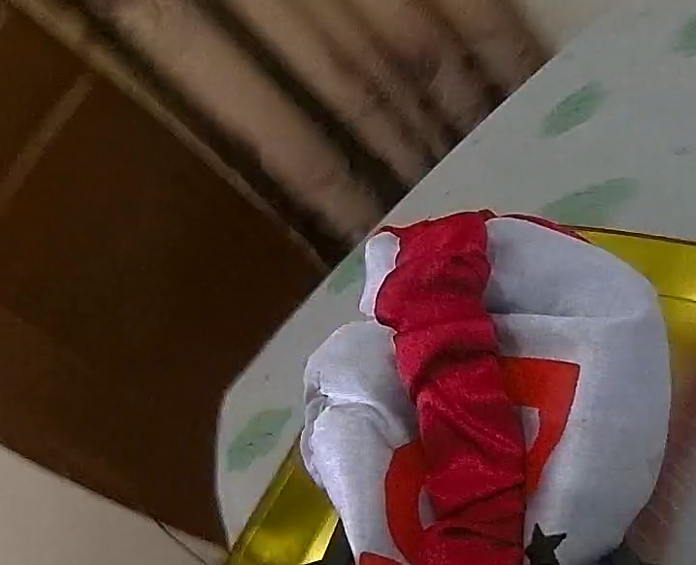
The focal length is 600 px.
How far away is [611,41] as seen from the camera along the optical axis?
0.46 meters

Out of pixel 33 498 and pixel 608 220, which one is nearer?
pixel 608 220

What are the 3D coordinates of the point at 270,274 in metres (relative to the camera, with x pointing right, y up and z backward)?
(-0.124, 0.014, -0.950)

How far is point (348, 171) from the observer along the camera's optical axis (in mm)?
765

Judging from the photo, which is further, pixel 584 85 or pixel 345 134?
pixel 345 134

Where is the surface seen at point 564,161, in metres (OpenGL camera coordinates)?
(0.147, 0.088, -0.393)

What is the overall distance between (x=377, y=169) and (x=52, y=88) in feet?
1.57

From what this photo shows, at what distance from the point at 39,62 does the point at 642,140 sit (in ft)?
2.50

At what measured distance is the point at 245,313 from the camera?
95.8 centimetres

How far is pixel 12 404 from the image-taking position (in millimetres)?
857

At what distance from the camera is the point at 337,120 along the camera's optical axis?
0.74 m

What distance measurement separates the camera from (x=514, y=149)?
0.44 m

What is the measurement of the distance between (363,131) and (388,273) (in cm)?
66.0

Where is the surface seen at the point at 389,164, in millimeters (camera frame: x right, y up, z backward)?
(51, 156, -779)

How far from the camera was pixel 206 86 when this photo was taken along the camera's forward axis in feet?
2.15

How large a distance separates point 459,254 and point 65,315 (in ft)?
2.86

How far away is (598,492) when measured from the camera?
3.38 inches

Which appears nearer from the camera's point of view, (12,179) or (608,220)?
(608,220)

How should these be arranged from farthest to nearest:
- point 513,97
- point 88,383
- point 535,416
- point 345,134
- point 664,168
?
point 88,383, point 345,134, point 513,97, point 664,168, point 535,416

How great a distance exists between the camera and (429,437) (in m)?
0.10

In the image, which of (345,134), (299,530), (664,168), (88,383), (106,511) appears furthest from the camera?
(106,511)

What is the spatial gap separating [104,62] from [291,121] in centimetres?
24.2

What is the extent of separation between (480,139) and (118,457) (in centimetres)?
81.9
